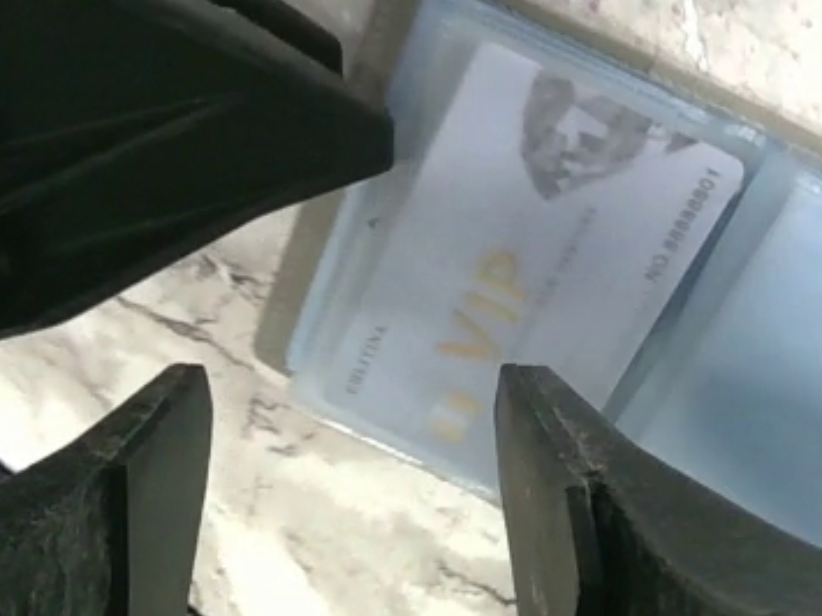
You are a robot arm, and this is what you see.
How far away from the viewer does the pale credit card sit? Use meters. 0.191 meters.
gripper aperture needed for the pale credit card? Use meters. 0.053 meters.
